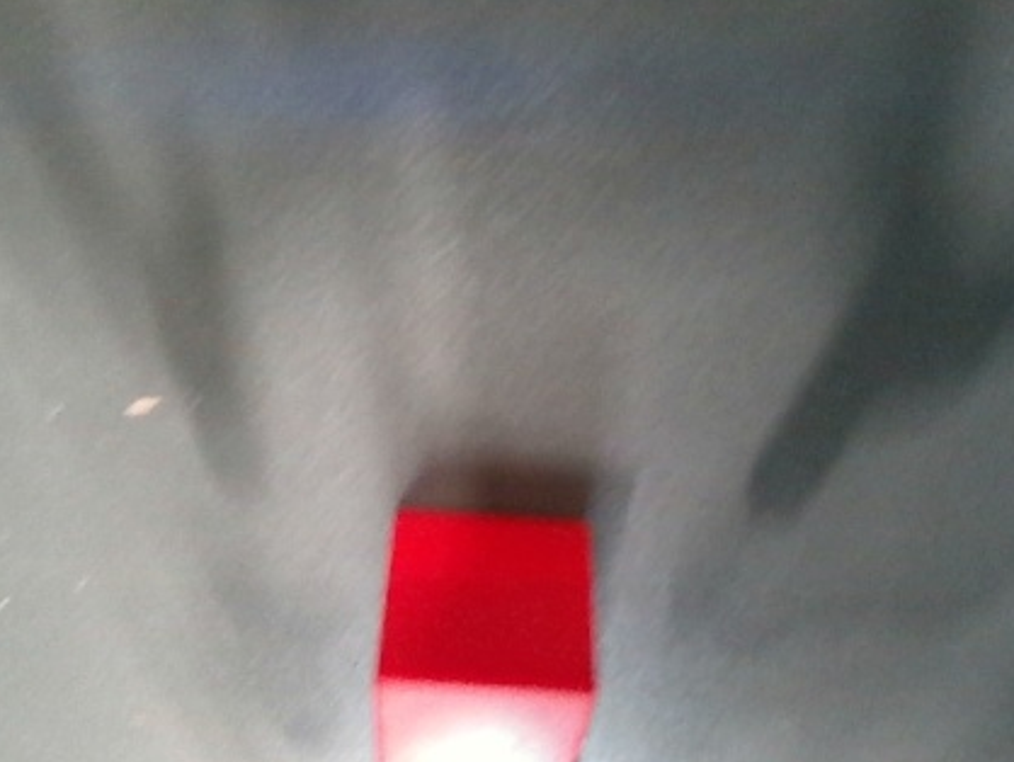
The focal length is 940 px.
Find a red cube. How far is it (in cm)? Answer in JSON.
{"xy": [486, 680], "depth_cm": 14.0}
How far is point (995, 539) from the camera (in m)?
0.163
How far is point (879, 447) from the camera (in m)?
0.148
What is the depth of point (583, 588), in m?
0.155
